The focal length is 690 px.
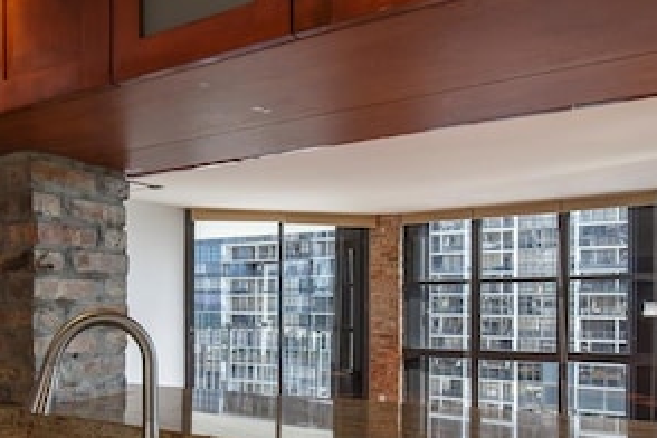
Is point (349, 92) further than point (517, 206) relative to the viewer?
No

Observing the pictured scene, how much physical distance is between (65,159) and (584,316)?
5.46m

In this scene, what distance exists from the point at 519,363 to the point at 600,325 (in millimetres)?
759

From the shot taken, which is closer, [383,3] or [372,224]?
[383,3]

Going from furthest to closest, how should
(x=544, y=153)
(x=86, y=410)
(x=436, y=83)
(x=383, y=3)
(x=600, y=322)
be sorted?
(x=600, y=322)
(x=544, y=153)
(x=86, y=410)
(x=436, y=83)
(x=383, y=3)

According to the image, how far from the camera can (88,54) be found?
48.3 inches

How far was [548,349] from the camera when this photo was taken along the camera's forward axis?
6.39 metres

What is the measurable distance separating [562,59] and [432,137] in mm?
2709

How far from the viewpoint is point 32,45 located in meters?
1.32

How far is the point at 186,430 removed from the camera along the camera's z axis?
1.31 m

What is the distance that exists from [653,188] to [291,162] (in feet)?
10.2

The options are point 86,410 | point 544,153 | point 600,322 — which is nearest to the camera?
point 86,410

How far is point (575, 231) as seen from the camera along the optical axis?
21.0 ft

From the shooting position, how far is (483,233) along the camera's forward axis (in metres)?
6.80

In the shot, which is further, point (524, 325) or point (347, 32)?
point (524, 325)

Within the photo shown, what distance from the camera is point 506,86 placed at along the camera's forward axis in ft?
4.24

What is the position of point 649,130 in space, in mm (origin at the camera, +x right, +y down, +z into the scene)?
(1653, -439, 3928)

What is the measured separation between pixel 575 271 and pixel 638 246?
1.71ft

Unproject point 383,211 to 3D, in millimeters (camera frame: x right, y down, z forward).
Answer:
(511, -55, 6952)

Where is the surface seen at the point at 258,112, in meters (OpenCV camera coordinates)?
(-0.15, -0.21, 1.41)

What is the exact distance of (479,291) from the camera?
22.2ft

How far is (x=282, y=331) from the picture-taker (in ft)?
22.9

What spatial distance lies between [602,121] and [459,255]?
3327mm
